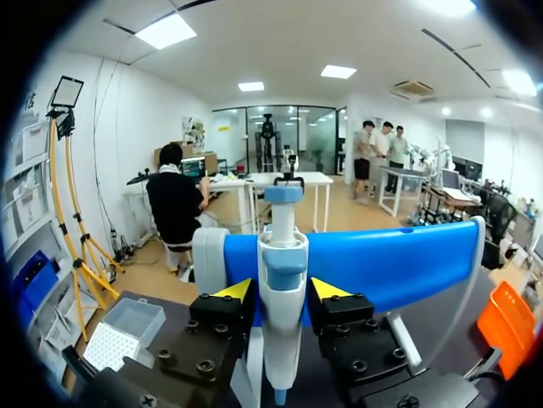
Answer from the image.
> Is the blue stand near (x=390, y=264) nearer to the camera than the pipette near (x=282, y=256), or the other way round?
pipette
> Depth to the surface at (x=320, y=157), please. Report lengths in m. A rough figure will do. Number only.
5.5
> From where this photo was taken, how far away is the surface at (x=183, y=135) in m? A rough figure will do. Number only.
3.3
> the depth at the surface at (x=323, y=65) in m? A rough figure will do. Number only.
2.4
